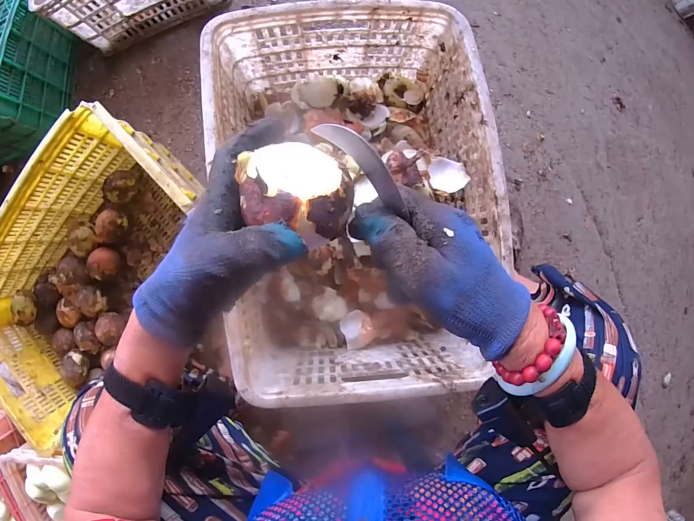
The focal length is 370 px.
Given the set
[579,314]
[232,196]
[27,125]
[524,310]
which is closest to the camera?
[524,310]

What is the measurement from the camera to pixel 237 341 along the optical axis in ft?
1.360

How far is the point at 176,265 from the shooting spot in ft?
0.707

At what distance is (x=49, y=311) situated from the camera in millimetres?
607

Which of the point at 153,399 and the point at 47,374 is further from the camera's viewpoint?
the point at 47,374

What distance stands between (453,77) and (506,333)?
1.416ft

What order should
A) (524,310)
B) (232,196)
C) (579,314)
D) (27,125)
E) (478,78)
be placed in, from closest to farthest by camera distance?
1. (524,310)
2. (232,196)
3. (579,314)
4. (478,78)
5. (27,125)

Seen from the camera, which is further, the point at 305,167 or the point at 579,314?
the point at 579,314

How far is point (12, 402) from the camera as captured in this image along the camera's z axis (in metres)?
0.423

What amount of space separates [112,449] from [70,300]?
22.68 inches

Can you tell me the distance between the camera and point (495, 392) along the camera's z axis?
256 mm

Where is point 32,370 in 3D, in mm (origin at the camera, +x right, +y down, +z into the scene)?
(-624, 194, 518)

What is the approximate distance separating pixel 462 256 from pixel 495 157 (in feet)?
0.888

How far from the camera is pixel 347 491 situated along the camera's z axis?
26.7 cm

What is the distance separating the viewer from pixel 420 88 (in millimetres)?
641

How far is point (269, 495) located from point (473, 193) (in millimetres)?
459

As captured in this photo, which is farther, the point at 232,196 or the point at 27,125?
the point at 27,125

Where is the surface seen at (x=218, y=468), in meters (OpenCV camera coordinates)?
(-0.132, 0.216, 0.328)

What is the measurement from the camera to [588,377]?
0.217 m

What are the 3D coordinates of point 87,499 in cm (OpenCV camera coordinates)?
(-19.8, 17.9, 18.9)

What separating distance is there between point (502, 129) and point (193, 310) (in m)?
0.754

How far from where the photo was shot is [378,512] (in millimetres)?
232

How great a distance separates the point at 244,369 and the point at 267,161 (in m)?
0.274
